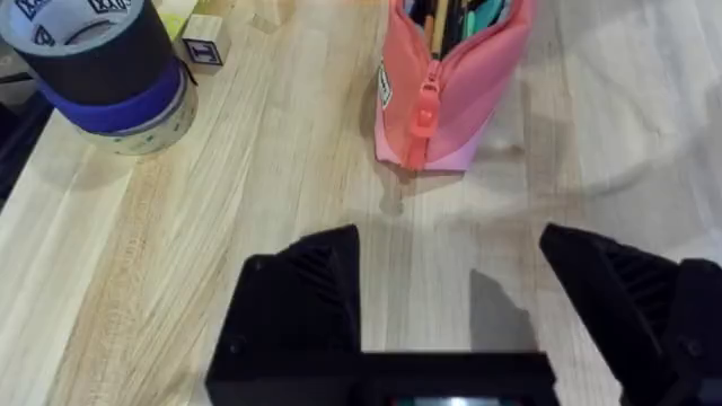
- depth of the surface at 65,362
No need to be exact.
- Roughly 0.27 m.
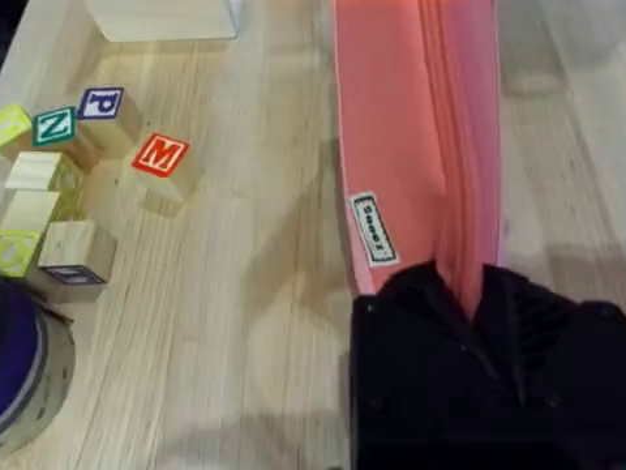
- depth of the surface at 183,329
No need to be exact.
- Roughly 0.29 m.
